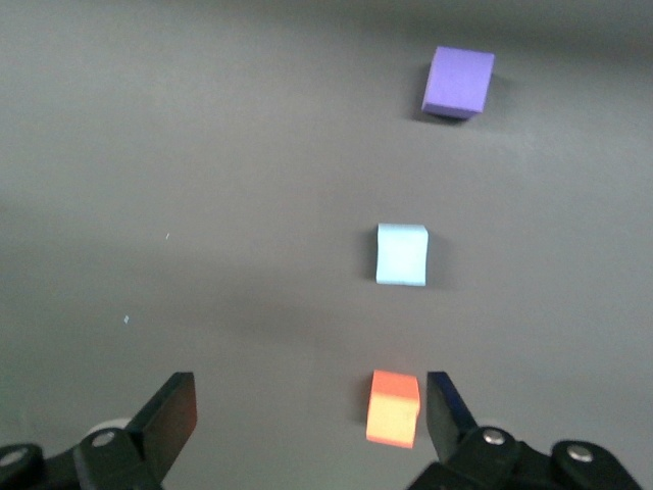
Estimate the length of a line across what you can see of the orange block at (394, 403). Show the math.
Physical size ≈ 9.1 cm
Edges: (388, 444), (399, 373)
Size in the image = sqrt((399 - 388)^2 + (444 - 373)^2) = 72 px
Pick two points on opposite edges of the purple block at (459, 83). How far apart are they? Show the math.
Physical size ≈ 6.7 cm
Edges: (428, 77), (488, 89)
Size in the image = sqrt((488 - 428)^2 + (89 - 77)^2) = 61 px
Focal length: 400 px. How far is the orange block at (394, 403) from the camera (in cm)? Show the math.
Depth = focal length * physical size / size in the image = 400 * 9.1 / 72 = 50.6 cm
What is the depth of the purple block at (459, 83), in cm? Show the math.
Depth = focal length * physical size / size in the image = 400 * 6.7 / 61 = 43.9 cm
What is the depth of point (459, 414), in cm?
11.8
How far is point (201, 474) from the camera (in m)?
0.632
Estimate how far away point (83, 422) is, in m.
0.647
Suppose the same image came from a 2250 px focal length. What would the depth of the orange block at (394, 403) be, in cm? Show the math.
Depth = focal length * physical size / size in the image = 2250 * 9.1 / 72 = 284.4 cm
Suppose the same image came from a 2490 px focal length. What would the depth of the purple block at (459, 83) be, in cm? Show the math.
Depth = focal length * physical size / size in the image = 2490 * 6.7 / 61 = 273.5 cm
